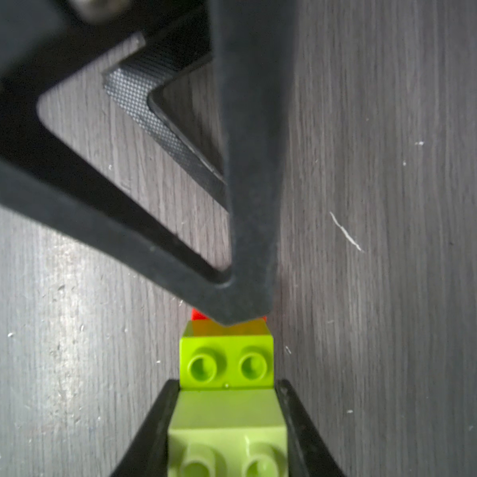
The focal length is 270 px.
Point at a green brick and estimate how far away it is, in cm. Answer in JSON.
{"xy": [228, 433], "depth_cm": 7.1}
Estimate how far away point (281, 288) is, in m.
0.131
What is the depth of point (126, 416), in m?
0.128
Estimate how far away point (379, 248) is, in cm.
13.3
